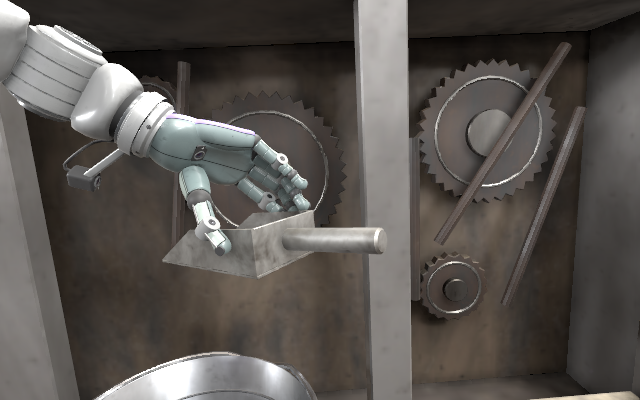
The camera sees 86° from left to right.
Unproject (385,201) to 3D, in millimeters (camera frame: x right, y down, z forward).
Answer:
(100, 2, 531)

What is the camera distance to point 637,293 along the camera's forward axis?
0.682 meters

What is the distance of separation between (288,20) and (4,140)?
464 millimetres

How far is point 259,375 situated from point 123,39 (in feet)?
2.110

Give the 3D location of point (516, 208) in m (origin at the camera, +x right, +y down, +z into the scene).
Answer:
(0.463, 0.020, 0.815)

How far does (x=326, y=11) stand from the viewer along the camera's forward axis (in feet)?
1.845

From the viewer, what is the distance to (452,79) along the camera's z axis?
705 mm

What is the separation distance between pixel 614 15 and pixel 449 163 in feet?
1.336

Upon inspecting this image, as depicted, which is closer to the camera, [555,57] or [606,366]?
[555,57]

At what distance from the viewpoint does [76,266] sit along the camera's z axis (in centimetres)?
78.8

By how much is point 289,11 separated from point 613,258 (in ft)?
2.665

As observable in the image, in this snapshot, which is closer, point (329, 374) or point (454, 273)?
point (454, 273)

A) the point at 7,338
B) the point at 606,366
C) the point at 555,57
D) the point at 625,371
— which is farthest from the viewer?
the point at 606,366

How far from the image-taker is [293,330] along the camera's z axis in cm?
83.9

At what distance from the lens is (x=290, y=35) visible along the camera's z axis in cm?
67.8

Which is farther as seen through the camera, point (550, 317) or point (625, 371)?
point (550, 317)

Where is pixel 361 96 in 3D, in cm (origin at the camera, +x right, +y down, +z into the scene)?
(6.1, -15.1, 50.6)

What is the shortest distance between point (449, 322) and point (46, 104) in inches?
34.49

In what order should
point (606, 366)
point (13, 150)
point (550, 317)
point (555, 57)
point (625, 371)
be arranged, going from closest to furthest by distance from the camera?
point (13, 150) < point (555, 57) < point (625, 371) < point (606, 366) < point (550, 317)

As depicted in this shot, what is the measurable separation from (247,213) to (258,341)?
33.3 centimetres

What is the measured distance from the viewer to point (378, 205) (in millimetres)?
531

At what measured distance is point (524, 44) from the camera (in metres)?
0.754

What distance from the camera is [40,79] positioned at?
287 millimetres
